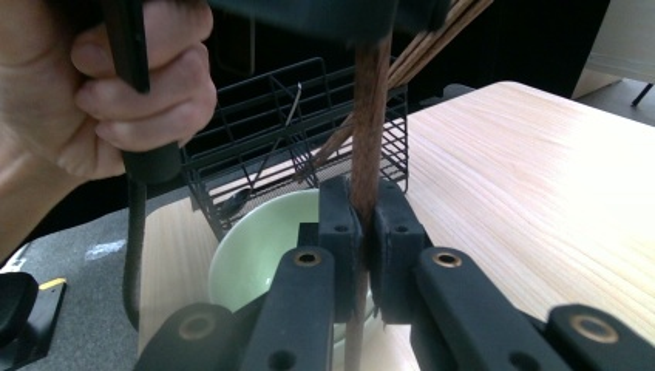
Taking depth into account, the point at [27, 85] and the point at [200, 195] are 171 mm apart.
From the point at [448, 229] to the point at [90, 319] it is 1272 mm.
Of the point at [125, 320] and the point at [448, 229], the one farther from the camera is the point at [125, 320].
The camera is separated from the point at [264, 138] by 263 mm.
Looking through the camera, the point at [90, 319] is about 1115 mm away.
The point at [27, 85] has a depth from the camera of 132 mm.
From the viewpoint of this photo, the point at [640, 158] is 359 mm away.
